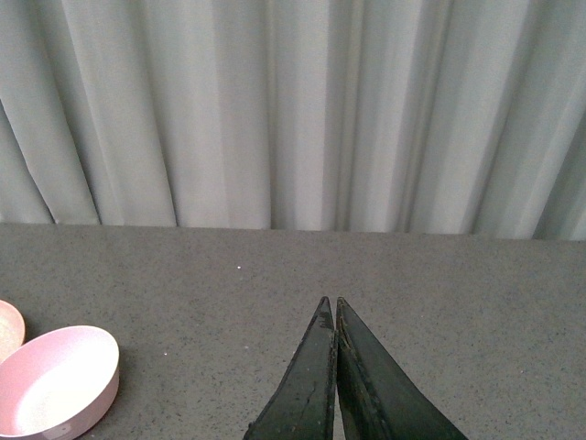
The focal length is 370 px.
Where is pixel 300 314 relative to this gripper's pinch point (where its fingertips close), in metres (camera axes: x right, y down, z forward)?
(0.002, 0.100, 0.393)

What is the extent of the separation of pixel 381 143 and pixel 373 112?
0.053m

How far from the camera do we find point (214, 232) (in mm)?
670

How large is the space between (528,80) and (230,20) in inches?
18.37

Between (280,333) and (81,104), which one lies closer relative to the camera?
(280,333)

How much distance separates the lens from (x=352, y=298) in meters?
0.522

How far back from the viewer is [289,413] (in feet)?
0.202

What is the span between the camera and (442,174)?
2.109 feet

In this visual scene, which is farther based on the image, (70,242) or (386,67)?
(70,242)

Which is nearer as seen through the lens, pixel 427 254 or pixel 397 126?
pixel 397 126

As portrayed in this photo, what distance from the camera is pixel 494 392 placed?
396 mm

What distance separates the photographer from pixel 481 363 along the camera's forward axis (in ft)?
1.406

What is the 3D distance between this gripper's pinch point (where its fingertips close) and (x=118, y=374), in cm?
35.6

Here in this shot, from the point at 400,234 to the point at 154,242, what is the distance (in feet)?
1.455

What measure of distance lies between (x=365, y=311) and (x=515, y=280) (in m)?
0.254

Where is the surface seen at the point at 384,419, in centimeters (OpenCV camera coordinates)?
(1.5, 3.3, 6.1)

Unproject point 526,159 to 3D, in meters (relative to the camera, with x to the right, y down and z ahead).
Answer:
(0.395, -0.111, 0.614)

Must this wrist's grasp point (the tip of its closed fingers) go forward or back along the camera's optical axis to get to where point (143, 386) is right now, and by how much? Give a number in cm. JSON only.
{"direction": "forward", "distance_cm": 29.9}

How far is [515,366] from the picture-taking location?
42.5 cm

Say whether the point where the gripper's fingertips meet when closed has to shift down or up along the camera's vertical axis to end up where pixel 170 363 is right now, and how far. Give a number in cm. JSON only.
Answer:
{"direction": "down", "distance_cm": 14.0}

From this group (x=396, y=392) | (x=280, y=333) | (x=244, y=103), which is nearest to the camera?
(x=396, y=392)

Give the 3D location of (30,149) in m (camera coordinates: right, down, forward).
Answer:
(-0.423, -0.120, 0.581)

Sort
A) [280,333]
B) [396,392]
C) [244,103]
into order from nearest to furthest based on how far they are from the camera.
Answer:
[396,392], [280,333], [244,103]

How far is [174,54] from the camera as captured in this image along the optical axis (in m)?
0.527

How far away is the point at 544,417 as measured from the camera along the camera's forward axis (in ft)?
1.221

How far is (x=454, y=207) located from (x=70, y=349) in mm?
626

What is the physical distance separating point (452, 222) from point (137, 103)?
57.8cm
